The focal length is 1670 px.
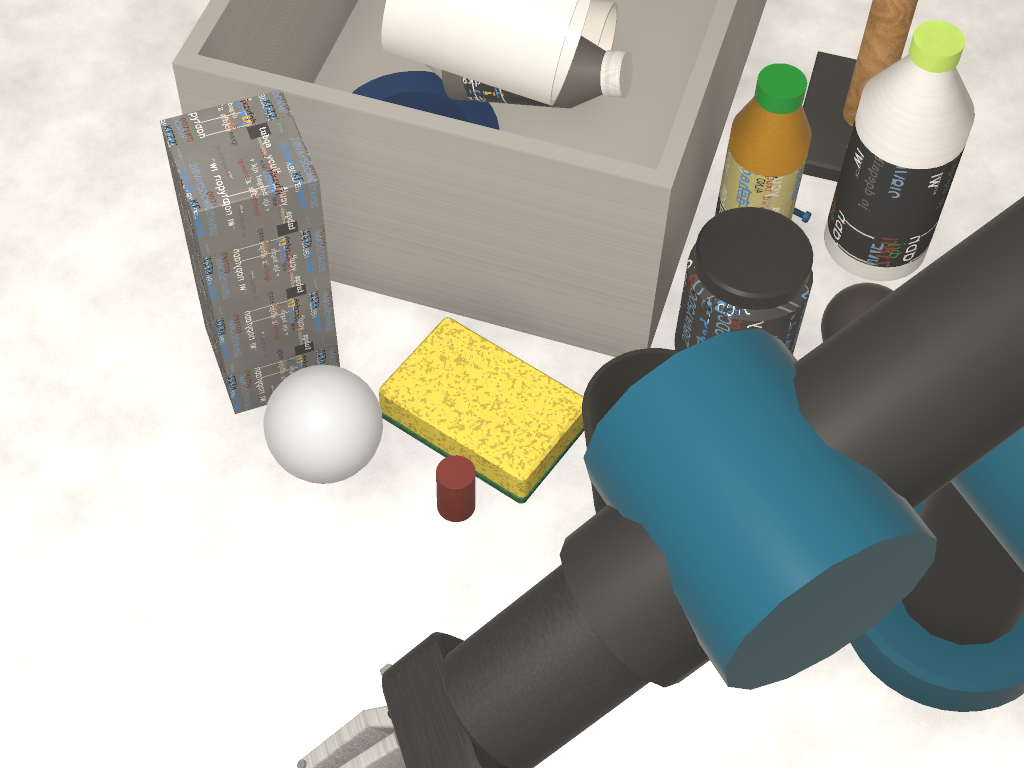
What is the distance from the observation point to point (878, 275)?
43.31 inches

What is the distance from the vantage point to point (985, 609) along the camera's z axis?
882mm

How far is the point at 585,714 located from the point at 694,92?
1.420 ft

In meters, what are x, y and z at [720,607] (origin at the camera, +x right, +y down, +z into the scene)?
(0.075, 0.080, 0.600)

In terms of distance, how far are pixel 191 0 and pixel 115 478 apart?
0.416m

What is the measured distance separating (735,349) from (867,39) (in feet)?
1.767

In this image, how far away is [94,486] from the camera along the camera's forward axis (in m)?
1.003

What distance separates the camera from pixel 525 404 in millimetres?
1007

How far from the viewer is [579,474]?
3.331 feet

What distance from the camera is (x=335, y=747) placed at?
72.9 centimetres

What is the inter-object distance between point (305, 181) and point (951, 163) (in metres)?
0.402

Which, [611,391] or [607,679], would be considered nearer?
[607,679]

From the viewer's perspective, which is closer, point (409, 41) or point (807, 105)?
point (409, 41)

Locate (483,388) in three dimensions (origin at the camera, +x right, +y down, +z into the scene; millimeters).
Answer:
(-17, 3, 1013)

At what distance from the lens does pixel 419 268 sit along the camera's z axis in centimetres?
105.4

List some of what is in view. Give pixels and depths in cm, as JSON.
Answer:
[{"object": "jar", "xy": [746, 278], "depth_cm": 97.3}, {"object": "ball", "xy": [323, 424], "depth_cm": 95.5}]

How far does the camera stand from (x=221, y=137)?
905 millimetres

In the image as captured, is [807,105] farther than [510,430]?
Yes
